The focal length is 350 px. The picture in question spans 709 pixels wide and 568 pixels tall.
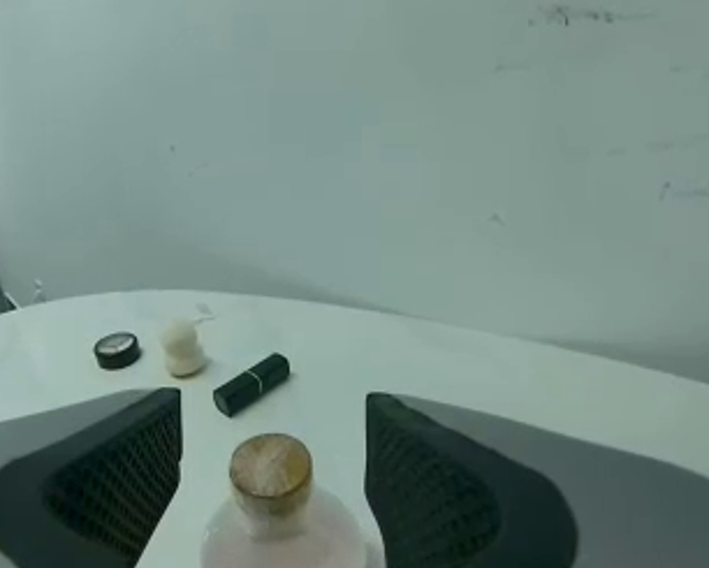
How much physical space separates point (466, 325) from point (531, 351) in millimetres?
75

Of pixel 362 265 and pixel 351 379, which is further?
pixel 362 265

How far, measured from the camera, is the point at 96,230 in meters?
0.751

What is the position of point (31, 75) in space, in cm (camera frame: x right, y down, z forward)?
(-106.1, -68.7, 72.4)

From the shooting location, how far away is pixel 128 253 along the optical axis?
0.696 metres

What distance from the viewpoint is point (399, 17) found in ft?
1.007

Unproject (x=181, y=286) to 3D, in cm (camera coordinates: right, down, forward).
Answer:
(-33.4, 1.1, 63.0)

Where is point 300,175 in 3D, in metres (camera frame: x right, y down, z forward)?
(-0.067, -0.138, 0.428)

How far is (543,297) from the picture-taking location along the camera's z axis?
357 millimetres

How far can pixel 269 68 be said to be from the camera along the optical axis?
38.7 cm

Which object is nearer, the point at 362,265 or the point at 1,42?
the point at 362,265

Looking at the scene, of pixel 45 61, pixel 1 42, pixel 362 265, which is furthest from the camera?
pixel 1 42

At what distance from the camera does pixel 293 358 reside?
353 millimetres

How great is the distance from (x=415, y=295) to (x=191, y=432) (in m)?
0.278

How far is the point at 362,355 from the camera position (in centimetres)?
36.2

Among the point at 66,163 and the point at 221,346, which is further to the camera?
the point at 66,163

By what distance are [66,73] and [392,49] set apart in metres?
0.894

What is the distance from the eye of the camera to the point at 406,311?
16.99 inches

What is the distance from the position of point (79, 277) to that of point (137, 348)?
864mm

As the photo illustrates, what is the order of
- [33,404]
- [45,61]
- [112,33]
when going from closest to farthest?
1. [33,404]
2. [112,33]
3. [45,61]

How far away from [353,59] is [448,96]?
114mm

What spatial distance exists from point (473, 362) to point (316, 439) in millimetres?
173

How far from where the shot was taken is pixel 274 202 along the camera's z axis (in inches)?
18.11
